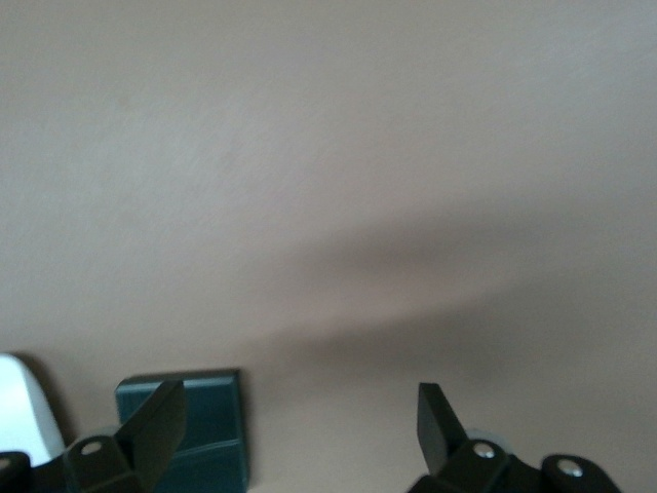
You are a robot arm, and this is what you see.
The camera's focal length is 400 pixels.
<question>Give the sideways, vertical and forward/back distances from the fingertips to the mouse located at 22,407. Measure in centimeters. Return JSON. Count right and down and forward as positive.</question>
<answer>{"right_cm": -17.4, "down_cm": 4.4, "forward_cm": 6.9}</answer>
<question>what's the side-to-side gap from the fingers to the phone located at 199,421
Measure in centimeters. Return JSON. Use signs: + is right.</question>
<answer>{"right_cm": -6.8}</answer>
<question>Please tell me the depth of the phone located at 199,421 as seen from the camera. Measure in centimeters. Return JSON.</question>
<answer>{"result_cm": 23.9}</answer>
<question>Looking at this wrist-camera photo, should the end effector go up or down to be pointed right at the phone located at 199,421? Return JSON.</question>
<answer>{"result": "down"}</answer>
